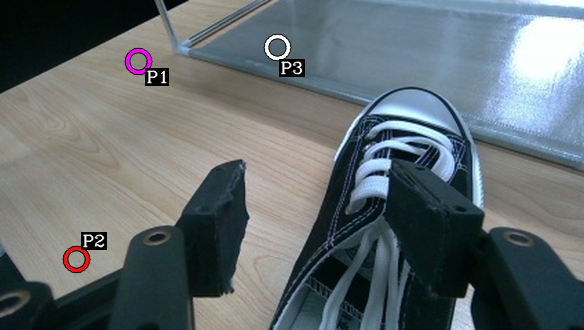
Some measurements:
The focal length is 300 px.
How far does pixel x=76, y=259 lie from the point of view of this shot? 0.214m, roughly.
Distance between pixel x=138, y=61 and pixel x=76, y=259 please Around 0.309m, point to point.
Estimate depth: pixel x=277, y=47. Looks like 0.389m.
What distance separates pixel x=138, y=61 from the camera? Looks like 0.426m.
